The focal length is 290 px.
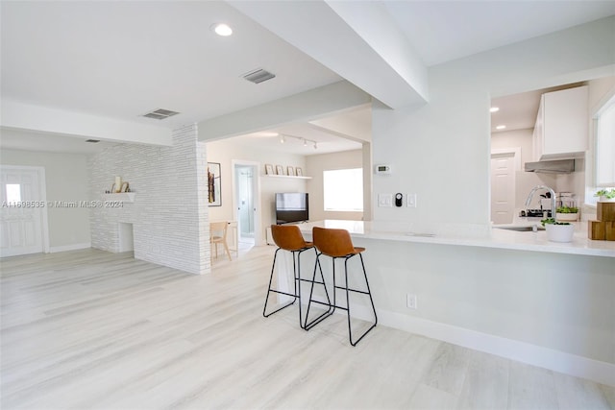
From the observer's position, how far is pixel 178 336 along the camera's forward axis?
2.69 m

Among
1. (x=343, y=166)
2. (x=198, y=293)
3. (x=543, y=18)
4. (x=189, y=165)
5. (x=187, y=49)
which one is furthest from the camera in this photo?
(x=343, y=166)

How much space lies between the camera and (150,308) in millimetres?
3379

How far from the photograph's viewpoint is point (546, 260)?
208 centimetres

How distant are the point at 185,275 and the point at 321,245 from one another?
317cm

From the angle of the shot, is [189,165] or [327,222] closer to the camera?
[327,222]

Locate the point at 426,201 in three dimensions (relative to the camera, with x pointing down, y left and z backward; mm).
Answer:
(-35, -1076, -2605)

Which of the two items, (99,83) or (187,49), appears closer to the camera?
(187,49)

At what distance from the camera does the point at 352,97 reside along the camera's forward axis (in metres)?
2.91

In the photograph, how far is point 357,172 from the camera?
811cm

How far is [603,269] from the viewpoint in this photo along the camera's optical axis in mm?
1926

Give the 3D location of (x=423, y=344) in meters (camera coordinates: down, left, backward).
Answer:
(1.17, -0.98, -2.42)

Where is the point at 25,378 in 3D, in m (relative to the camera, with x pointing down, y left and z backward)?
(1.28, 2.07, -2.11)

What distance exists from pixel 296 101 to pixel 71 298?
388cm

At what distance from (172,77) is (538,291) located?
3669 millimetres

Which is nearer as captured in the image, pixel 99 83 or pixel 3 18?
pixel 3 18

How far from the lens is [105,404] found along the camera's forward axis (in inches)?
71.7

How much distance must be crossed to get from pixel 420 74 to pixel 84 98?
3.73 metres

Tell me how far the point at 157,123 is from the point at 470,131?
442 cm

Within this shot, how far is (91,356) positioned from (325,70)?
3.22 m

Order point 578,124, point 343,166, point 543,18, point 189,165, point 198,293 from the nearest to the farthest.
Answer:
point 543,18, point 578,124, point 198,293, point 189,165, point 343,166

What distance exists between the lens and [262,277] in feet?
14.8

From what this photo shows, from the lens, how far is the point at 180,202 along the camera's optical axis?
4.92m
